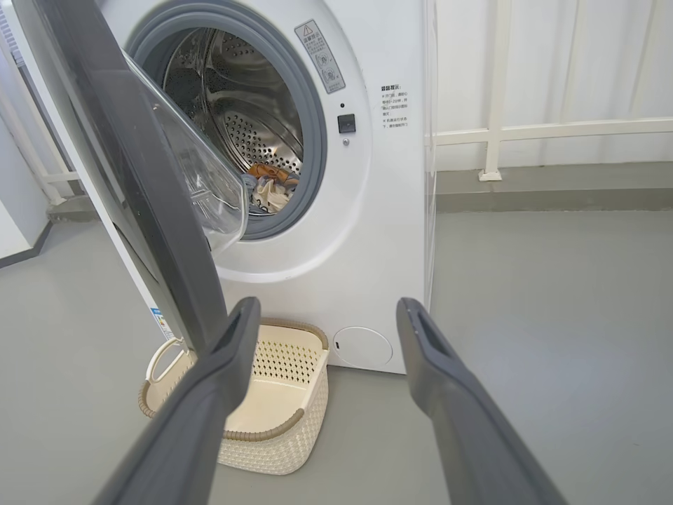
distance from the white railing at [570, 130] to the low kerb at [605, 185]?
7.7 inches
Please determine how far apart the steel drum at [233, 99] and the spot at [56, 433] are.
29.5 inches
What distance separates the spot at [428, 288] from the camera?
22.0 inches
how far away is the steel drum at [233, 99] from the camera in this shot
28.5 inches
